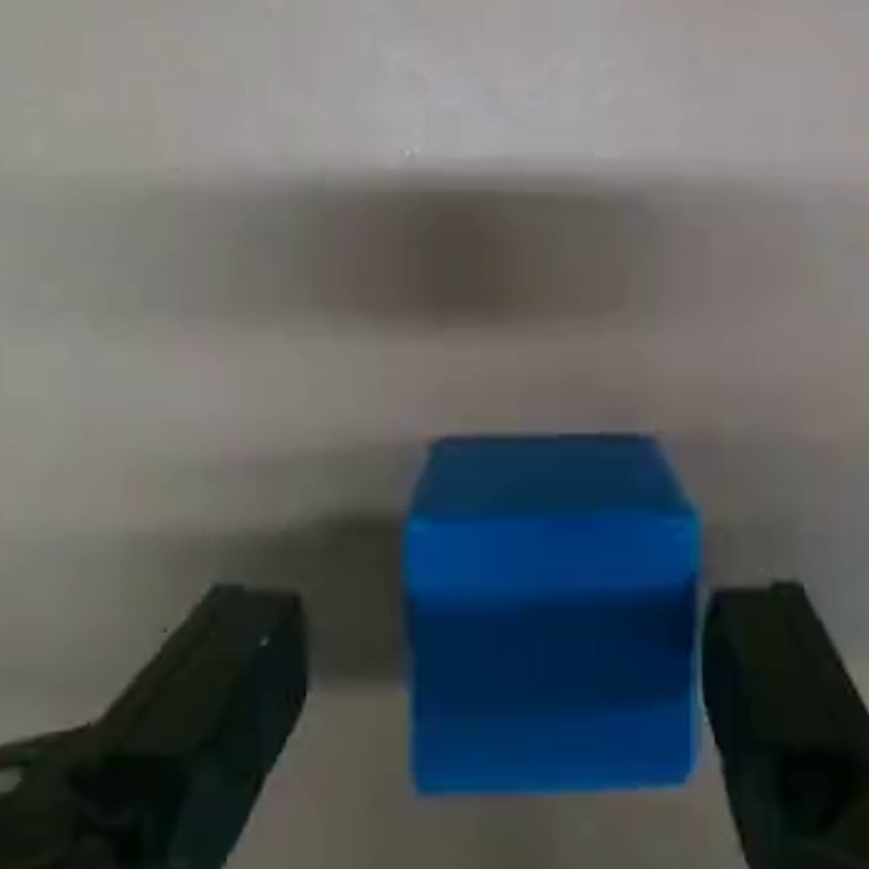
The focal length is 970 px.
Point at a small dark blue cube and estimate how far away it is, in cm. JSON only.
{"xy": [554, 603], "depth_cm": 15.7}
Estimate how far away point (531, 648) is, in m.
0.16
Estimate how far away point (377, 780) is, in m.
0.21
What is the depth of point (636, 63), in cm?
19.6
